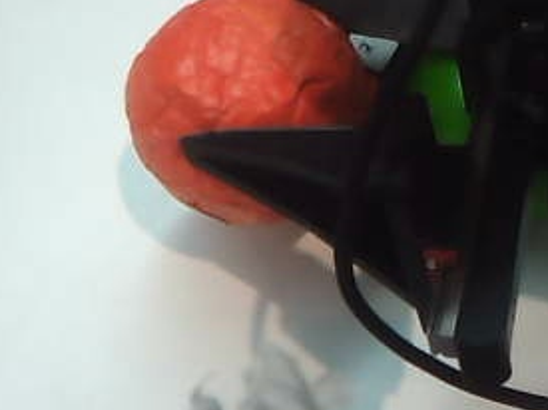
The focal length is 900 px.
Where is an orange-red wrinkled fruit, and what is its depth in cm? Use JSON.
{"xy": [246, 56], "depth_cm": 25.5}
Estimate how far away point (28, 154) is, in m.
0.34
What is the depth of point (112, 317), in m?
0.30
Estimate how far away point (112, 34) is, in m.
0.38
